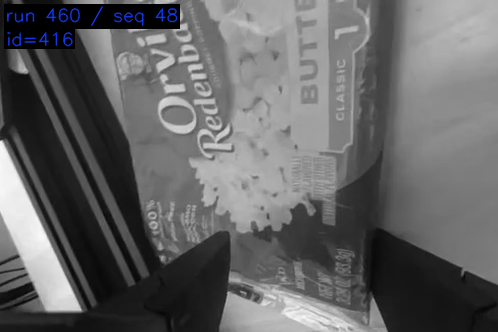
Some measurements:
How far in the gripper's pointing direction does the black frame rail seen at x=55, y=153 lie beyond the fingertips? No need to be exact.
About 5 cm, forward only.

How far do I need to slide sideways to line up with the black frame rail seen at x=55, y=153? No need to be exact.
Roughly 11 cm left for the black frame rail seen at x=55, y=153.

